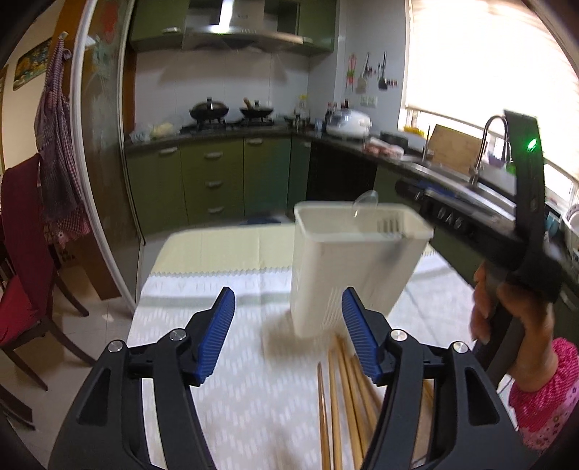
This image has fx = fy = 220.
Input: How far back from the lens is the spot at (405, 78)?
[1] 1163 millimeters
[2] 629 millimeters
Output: 1
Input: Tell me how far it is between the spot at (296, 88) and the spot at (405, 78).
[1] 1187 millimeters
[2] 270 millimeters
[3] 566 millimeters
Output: 1
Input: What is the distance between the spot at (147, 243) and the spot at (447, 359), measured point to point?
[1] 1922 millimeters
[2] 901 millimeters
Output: 1
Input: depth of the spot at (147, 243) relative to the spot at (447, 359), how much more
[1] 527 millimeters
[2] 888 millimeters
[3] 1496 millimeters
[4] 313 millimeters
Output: 3
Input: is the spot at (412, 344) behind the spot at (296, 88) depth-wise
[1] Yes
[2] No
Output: 2
